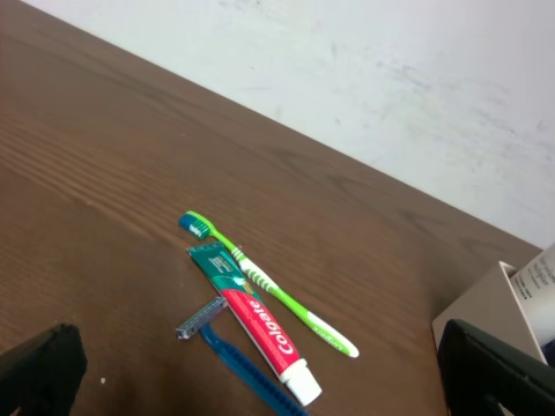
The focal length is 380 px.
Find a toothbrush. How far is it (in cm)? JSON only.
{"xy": [194, 221], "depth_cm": 33.3}
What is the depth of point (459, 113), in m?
0.53
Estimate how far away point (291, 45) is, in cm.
53.1
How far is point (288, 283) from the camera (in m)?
0.33
